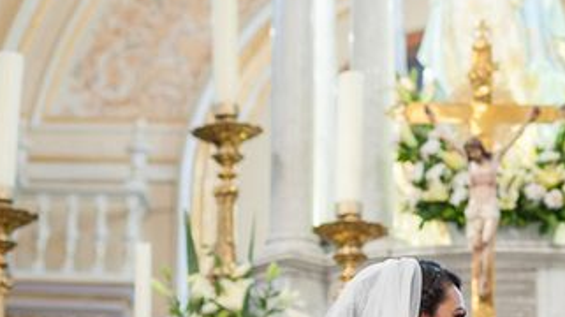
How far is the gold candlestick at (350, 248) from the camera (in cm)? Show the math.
Edges: (333, 259), (385, 228)
Actual size ~ 20.8 cm
Size in pixels = sqrt((385 - 333)**2 + (259 - 228)**2) = 61 px
Focal length ~ 2100 px
Depth = focal length * actual size / size in pixels = 2100 * 20.8 / 61 = 716.1 cm
